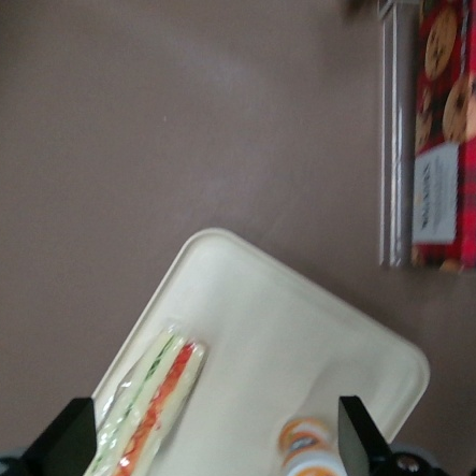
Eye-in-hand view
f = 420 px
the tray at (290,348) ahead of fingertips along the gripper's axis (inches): 9.4
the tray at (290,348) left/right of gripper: right
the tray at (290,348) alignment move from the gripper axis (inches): 2.0 to the right; 2.5 down
